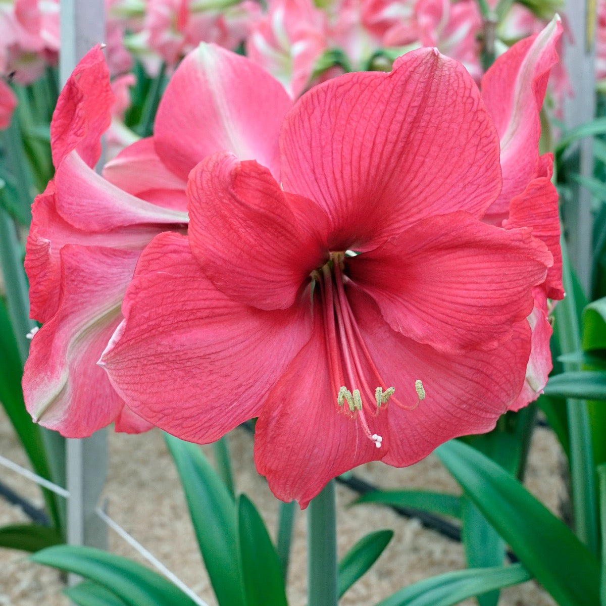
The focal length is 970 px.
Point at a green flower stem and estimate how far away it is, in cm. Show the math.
Position in the image: (576, 421)
Edge pixels: (562, 237), (594, 552)
Span in the image = √((594 − 562)² + (552 − 237)²) = 317 px
Actual span ≈ 17.9 cm
Distance = focal length × actual span / span in the image = 970 × 17.9 / 317 = 54.8 cm
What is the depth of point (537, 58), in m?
0.343
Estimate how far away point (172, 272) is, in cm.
31.0
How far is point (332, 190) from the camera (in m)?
0.320
